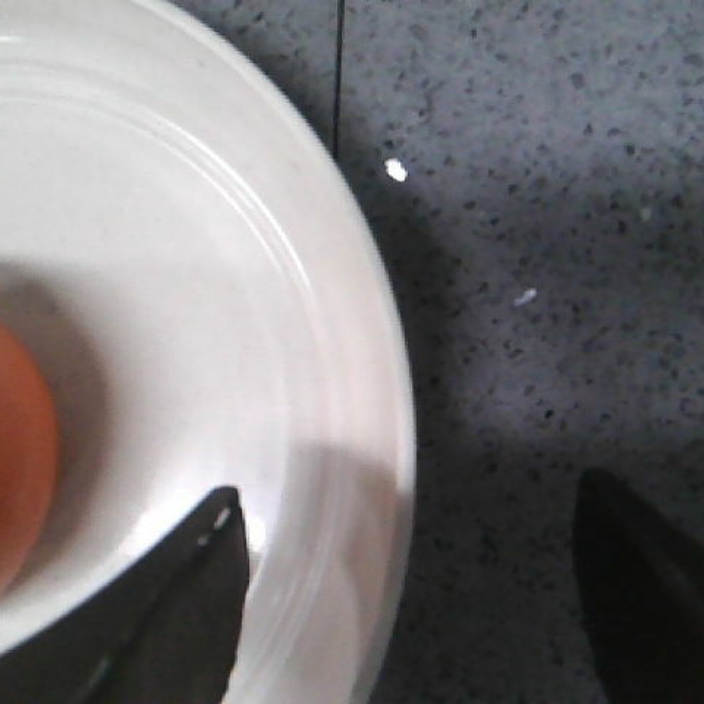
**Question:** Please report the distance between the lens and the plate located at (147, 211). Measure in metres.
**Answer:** 0.161 m

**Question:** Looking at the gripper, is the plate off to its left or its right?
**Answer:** left

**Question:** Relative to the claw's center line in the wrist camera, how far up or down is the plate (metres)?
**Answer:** up 0.040 m

